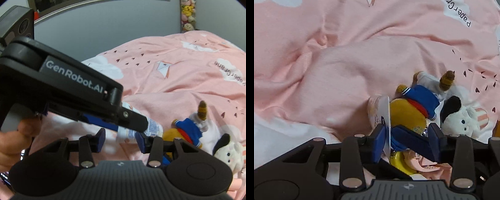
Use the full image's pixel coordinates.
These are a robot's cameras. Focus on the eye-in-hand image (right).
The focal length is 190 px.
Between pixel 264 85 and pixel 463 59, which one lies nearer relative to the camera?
pixel 264 85

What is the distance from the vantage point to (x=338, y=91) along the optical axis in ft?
0.71

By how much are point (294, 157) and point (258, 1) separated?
0.18 meters

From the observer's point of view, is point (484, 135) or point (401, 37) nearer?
point (401, 37)

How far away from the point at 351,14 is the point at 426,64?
0.15 m

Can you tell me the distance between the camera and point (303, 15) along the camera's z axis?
215 mm

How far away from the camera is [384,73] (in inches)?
10.13

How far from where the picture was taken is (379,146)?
0.12 m

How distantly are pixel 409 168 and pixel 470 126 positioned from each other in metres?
0.14

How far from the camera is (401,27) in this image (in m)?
0.33

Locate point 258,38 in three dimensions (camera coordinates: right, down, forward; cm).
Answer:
(-12.5, -5.8, 16.0)

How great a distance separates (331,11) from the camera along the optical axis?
0.27 meters

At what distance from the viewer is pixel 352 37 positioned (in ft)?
0.90

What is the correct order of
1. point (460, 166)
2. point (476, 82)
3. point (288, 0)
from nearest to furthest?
point (460, 166)
point (288, 0)
point (476, 82)

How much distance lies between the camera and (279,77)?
0.599 feet

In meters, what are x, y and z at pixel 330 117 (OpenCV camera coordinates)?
(-0.053, 0.020, 0.209)

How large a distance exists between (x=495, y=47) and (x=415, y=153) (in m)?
0.52
